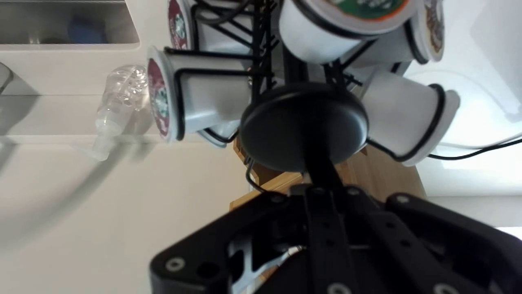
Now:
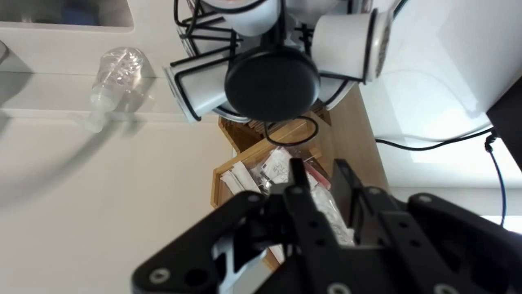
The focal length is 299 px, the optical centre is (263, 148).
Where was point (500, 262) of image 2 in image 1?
on the gripper
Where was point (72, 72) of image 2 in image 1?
[79, 93]
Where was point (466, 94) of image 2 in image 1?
[508, 97]
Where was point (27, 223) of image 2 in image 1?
[32, 261]
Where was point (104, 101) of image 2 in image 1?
[109, 125]
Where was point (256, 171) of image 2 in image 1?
hidden
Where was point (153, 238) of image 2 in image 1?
hidden
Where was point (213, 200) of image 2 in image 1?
hidden
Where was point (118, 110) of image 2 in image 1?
[126, 132]
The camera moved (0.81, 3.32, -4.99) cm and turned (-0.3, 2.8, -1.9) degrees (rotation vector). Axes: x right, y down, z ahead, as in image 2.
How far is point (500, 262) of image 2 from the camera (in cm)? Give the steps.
Match in image 1: it moves with the camera, so can't triangulate
Estimated depth ≈ 9.4 cm
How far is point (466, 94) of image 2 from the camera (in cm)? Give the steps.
Match in image 1: (508, 97)
Lens distortion: small
Without the rotation = (508, 97) rotated by (0.3, -2.8, 1.9) degrees = (486, 105)
Disparity in x = 486 - 466 = 20 px
Pixels from centre = 486 - 263 = 223 px
Depth = (focal length * move right - pixels from centre * move ahead) / disparity = (299 * 0.81 - 223 * (-4.99)) / 20 = (242.19 - (-1112.77)) / 20 = 1354.96 / 20 = 67.7 cm
